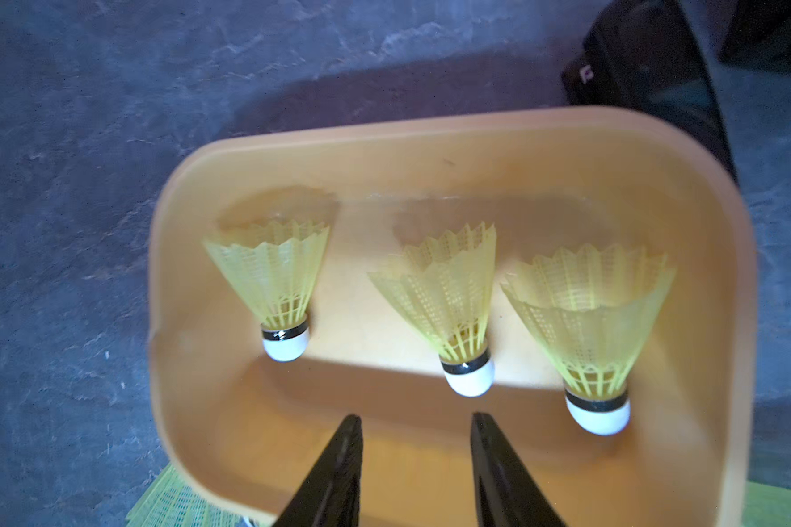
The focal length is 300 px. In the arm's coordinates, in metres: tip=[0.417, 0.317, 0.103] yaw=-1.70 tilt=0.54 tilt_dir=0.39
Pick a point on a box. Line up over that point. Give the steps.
Box: pixel (410, 140)
Spot straight below the gripper: (449, 372)
Gap right in the picture ≈ -0.009 m
Gap up in the picture ≈ 0.096 m
Picture right, in the arm's axes = (cos(yaw), sin(yaw)) = (cos(-1.70), sin(-1.70)) = (-0.129, -0.992)
Picture up, in the arm's axes = (-sin(yaw), cos(yaw)) = (0.992, -0.129)
Move = gap right · picture right + gap up · picture up = -0.009 · (-0.129, -0.992) + 0.096 · (0.992, -0.129) = (0.096, -0.003) m
Goal = tip + move = (0.417, 0.317) + (0.096, -0.003) = (0.513, 0.314) m
Distance to move = √(0.096² + (-0.003)²) = 0.096 m
Lined up before moving (within 0.02 m)? 0.096 ≥ 0.02, so no
